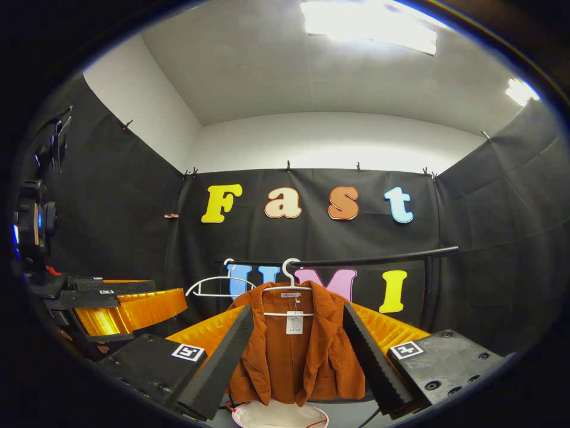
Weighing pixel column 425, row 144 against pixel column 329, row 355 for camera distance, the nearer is pixel column 329, row 355.
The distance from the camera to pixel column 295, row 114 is 224.2 cm.
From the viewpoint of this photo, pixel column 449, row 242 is 83.5 cm away.
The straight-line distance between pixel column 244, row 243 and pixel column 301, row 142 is 144.4 cm.
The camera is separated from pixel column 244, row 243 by 109.3 cm.
